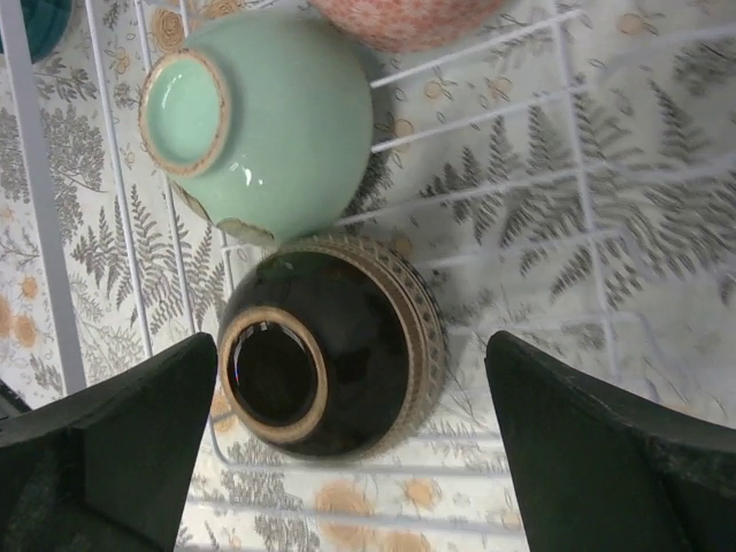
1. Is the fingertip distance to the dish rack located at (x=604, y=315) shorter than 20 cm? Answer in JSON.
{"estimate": true}
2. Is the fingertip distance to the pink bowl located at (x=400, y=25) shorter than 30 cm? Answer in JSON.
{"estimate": true}
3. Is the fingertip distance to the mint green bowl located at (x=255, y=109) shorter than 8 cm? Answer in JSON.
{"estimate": false}
